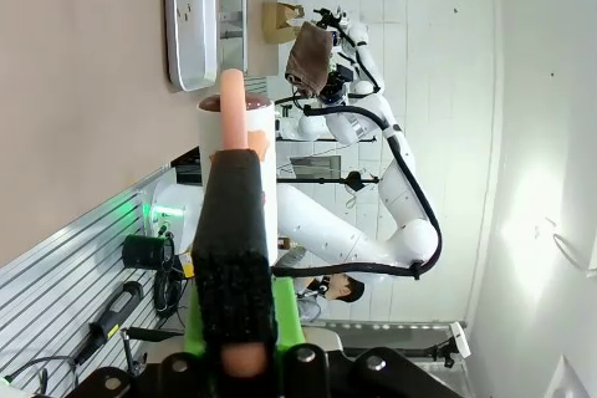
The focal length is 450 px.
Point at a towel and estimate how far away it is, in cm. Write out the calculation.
Pixel: (306, 67)
Opposite edges: (289, 54), (329, 65)
Span in pixels = √((329 - 289)² + (65 - 54)²) = 41 px
Actual span ≈ 9.3 cm
Distance from the camera = focal length × actual span / span in pixels = 450 × 9.3 / 41 = 102.1 cm
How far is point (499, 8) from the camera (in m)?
3.184
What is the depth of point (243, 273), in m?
0.102
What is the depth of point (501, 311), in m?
3.304
